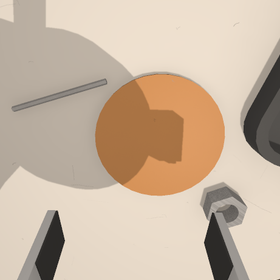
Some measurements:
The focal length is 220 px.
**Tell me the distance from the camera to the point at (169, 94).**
Maybe 0.14 m.

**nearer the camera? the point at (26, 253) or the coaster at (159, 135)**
The coaster at (159, 135), by the look of it.

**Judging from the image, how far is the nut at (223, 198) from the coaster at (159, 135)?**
Estimated: 0.06 m.

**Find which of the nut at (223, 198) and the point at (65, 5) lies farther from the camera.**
That's the nut at (223, 198).

